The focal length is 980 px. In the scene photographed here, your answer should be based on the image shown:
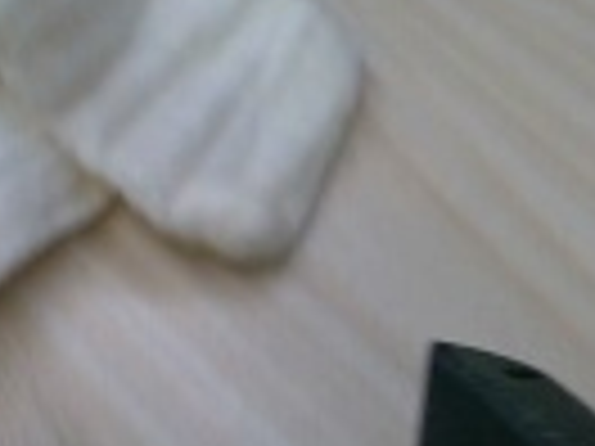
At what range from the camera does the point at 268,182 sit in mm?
154

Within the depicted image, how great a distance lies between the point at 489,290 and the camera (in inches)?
5.97

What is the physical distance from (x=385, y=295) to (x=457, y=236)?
0.053 feet

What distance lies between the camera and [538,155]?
169 mm

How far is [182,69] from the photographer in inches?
6.18

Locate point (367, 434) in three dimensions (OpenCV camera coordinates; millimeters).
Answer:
(9, 29, 134)

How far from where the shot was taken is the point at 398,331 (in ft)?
0.476

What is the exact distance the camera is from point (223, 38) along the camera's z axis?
6.32 inches

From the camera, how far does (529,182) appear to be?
0.542 feet

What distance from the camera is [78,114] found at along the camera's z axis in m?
0.148

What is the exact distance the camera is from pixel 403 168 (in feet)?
0.536

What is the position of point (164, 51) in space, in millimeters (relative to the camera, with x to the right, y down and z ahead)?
(-21, -27, 157)

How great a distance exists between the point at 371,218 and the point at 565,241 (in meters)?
0.029

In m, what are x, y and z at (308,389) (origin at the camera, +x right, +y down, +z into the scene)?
(0.001, 0.023, 0.137)

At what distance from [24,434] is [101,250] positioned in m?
0.032
